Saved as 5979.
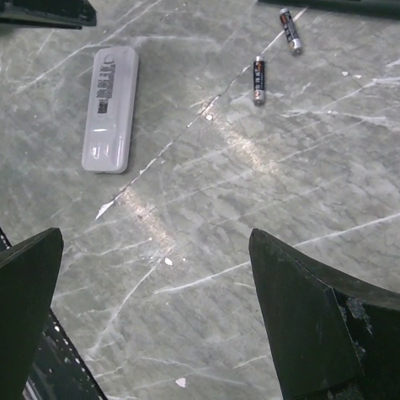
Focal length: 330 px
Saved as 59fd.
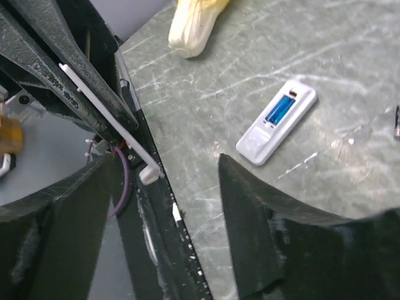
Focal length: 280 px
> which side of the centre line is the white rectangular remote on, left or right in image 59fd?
right
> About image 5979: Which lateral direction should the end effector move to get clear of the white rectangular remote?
right
